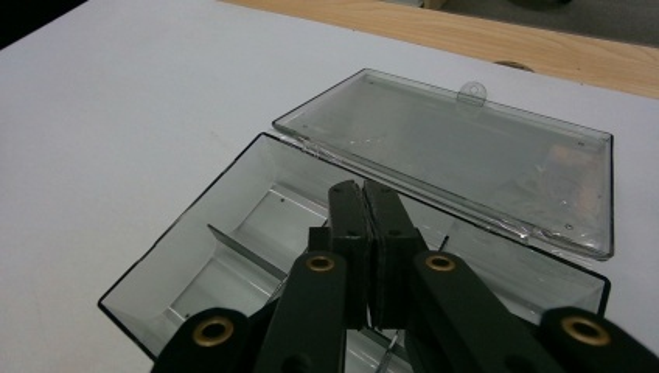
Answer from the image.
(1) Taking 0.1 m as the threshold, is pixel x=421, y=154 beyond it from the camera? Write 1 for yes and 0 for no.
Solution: 1
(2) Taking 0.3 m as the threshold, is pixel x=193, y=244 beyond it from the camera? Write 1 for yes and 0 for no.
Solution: 0
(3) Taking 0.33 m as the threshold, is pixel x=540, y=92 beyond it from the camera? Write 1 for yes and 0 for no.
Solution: 0
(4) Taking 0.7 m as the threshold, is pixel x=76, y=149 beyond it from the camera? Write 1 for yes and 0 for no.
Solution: 0
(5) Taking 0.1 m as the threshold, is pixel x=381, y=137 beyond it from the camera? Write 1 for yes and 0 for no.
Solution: 1
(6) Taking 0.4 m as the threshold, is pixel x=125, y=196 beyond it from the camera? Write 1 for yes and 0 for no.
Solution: 0
